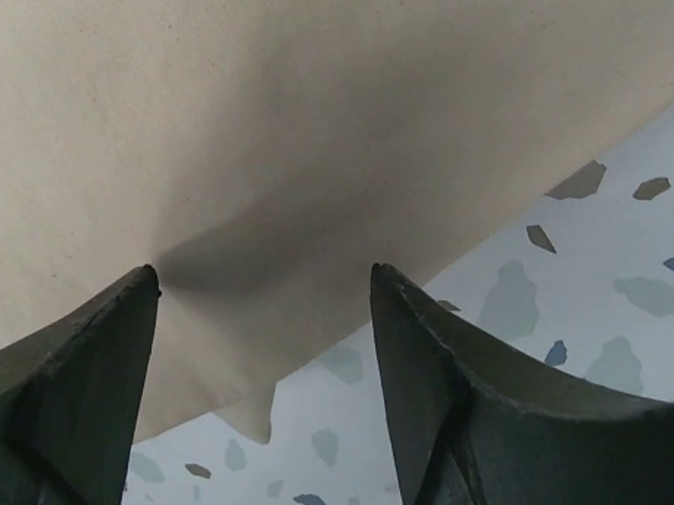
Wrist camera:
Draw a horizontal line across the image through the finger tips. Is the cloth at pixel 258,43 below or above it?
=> above
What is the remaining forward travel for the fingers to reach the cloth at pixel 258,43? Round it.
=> 0.03 m
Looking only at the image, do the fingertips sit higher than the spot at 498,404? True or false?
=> true
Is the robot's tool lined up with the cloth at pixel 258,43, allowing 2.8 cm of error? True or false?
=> false
